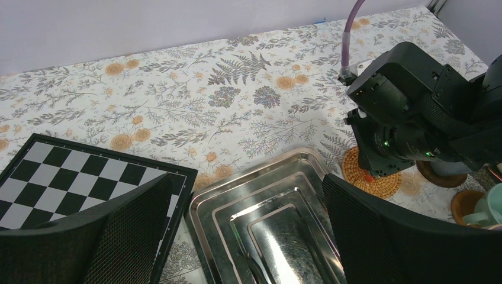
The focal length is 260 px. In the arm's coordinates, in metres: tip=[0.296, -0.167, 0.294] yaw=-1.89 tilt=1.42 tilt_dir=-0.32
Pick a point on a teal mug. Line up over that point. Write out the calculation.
Teal mug: pixel (485, 217)
Spot straight below the gripper: (243, 251)
Error right in the picture ≈ 0.354 m
Error up in the picture ≈ 0.041 m
Picture right, in the arm's axes = (cos(yaw), sin(yaw)) = (cos(-1.89), sin(-1.89)) = (-0.314, -0.949)
Picture up, in the arm's axes = (-sin(yaw), cos(yaw)) = (0.949, -0.314)
Move = error right × picture right + error up × picture up = 0.354 × (-0.314, -0.949) + 0.041 × (0.949, -0.314) = (-0.072, -0.349) m
Goal = tip + move = (0.296, -0.167) + (-0.072, -0.349) = (0.224, -0.516) m
Length of the move = √((-0.072)² + (-0.349)²) = 0.356 m
Lined up before the move (within 0.02 m)? 0.356 ≥ 0.02, so no
